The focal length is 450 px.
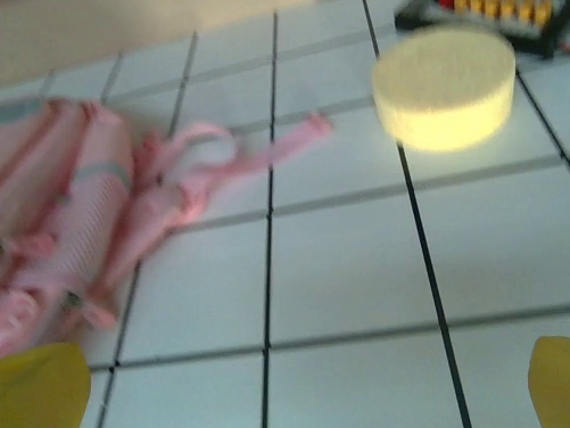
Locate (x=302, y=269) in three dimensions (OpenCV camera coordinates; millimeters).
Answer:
(11, 35, 289)

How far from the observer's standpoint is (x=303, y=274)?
0.286m

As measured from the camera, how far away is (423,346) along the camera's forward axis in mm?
238

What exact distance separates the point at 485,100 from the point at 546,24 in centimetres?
11.9

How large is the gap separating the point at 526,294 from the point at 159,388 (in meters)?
0.213

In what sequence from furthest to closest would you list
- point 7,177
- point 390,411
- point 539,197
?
point 7,177 → point 539,197 → point 390,411

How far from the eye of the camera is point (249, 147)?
1.236 feet

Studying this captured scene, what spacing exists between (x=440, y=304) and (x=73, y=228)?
0.761 feet

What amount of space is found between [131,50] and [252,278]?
390 mm

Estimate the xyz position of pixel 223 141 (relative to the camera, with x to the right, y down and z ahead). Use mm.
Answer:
(-53, -63, 390)

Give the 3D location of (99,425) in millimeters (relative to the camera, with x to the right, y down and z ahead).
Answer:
(-107, 122, 264)

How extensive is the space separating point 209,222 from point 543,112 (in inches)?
10.00

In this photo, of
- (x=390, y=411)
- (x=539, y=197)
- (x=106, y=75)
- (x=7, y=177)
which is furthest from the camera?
(x=106, y=75)

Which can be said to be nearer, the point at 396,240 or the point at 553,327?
the point at 553,327

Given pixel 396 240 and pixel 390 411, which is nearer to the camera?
pixel 390 411

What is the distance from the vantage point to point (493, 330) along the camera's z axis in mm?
232

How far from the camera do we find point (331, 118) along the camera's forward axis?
0.370 meters

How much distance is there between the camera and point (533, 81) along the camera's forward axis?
1.089 ft

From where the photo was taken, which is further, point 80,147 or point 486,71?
point 80,147

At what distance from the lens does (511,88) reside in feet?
0.974

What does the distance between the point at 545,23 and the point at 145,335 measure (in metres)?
0.377

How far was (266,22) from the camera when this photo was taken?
50.1 centimetres

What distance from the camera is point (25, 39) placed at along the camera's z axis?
21.26 inches
